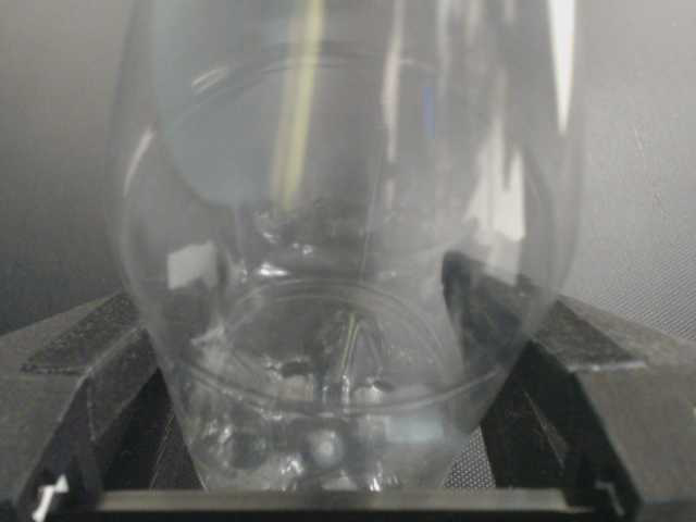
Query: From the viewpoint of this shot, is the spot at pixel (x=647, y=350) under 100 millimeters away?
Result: yes
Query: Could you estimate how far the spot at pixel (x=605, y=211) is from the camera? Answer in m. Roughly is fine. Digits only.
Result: 0.15
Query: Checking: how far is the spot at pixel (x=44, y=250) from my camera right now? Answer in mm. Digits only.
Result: 145
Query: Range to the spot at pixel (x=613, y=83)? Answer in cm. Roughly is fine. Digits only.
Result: 17
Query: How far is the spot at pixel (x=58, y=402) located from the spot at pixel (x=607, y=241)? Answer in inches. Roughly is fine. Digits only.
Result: 5
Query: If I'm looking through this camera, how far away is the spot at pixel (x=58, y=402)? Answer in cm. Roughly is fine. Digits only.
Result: 7
